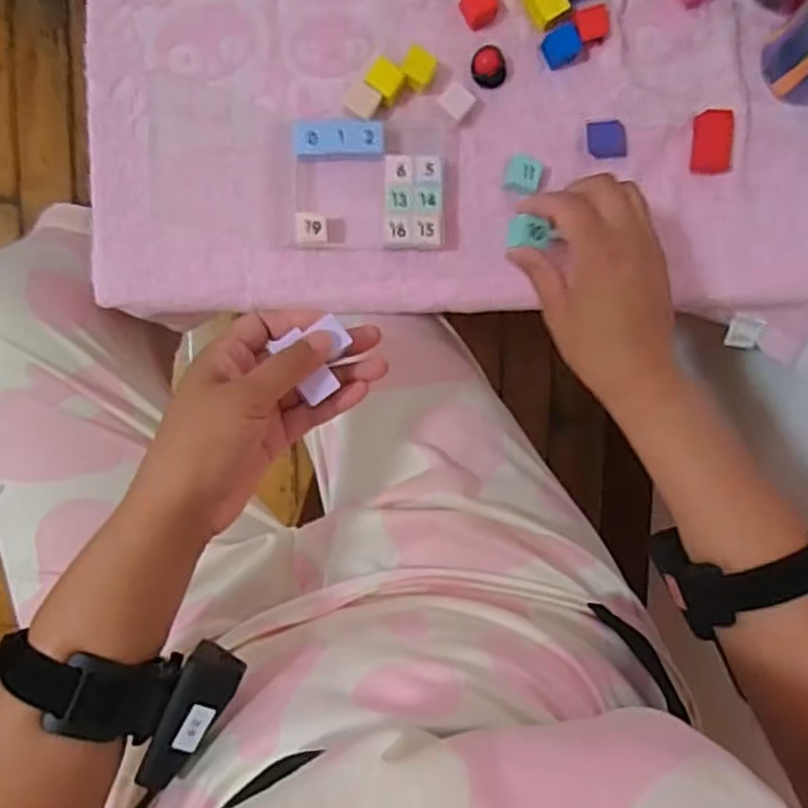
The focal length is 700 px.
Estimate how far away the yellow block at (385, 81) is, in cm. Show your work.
Endpoints: (373, 62), (400, 96)
Actual size ≈ 3.1 cm
Apparent size = √((400 - 373)² + (96 - 62)²) = 43 px
Distance from the camera = focal length × actual size / apparent size = 700 × 3.1 / 43 = 50.5 cm
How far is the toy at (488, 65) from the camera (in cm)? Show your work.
Endpoints: (488, 44), (488, 90)
Actual size ≈ 3.3 cm
Apparent size = 90 - 44 = 46 px
Distance from the camera = focal length × actual size / apparent size = 700 × 3.3 / 46 = 50.2 cm
